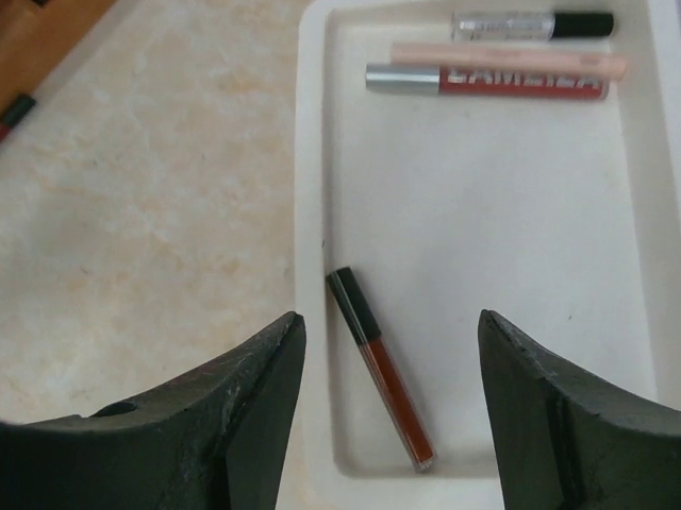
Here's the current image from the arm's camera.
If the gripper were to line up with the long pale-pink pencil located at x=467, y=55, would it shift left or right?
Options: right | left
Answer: right
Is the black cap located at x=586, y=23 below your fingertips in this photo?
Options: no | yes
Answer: no
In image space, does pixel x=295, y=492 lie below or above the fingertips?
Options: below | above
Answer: below
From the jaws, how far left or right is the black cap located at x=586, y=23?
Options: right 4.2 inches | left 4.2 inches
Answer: right 4.2 inches
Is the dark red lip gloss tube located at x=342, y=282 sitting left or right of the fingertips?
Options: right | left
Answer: left
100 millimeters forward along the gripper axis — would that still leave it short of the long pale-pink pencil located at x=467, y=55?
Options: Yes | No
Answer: Yes
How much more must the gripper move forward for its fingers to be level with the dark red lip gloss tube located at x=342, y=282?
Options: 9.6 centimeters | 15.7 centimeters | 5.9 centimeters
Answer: 5.9 centimeters
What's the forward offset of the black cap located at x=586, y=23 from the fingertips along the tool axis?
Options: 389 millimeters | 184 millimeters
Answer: 184 millimeters
